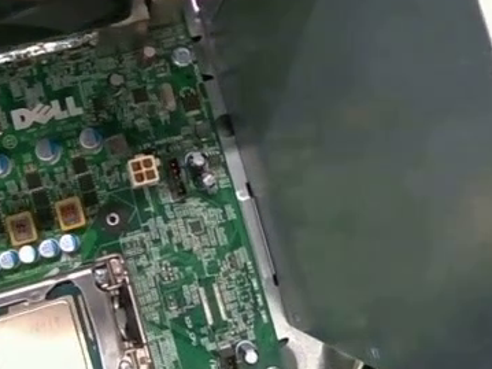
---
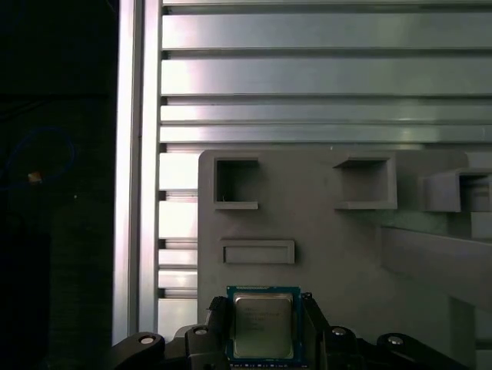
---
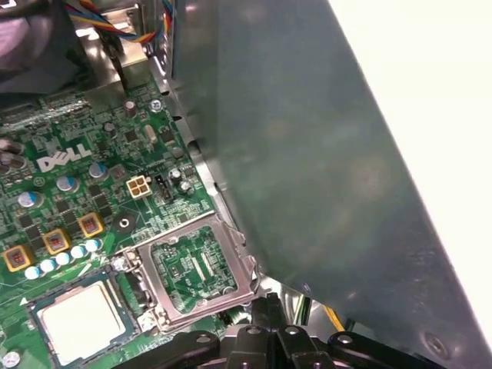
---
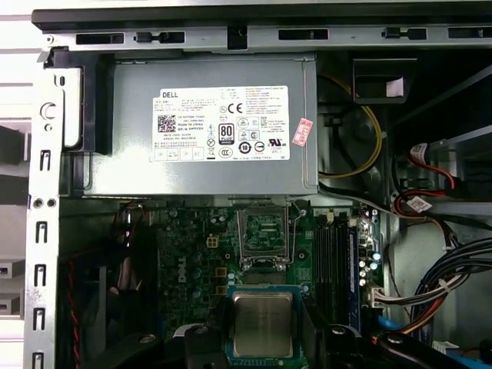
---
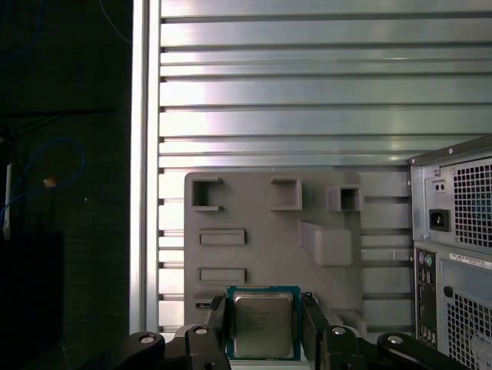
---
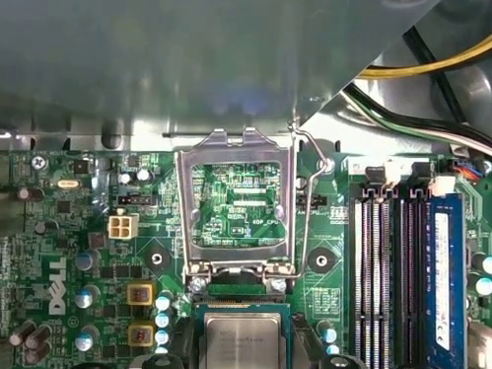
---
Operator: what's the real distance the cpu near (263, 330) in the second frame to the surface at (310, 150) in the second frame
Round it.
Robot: Approximately 15 cm
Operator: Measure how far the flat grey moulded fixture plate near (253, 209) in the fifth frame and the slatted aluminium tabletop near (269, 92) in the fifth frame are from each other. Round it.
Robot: Approximately 15 cm
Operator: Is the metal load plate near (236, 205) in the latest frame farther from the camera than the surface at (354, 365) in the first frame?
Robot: No
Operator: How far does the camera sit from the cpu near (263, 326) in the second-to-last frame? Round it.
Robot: Approximately 15 cm
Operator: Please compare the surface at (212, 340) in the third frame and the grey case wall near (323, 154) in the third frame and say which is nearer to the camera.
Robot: The grey case wall near (323, 154) in the third frame
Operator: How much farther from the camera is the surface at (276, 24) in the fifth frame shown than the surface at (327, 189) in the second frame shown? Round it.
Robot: 15 cm
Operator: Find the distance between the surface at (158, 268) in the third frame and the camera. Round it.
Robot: Approximately 17 cm
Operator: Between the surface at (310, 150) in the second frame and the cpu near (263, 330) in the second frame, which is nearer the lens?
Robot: The cpu near (263, 330) in the second frame
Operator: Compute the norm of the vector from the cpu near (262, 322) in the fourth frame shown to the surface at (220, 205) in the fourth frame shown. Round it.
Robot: Approximately 18 cm
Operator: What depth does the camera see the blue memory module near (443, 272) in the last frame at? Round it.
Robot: Approximately 16 cm
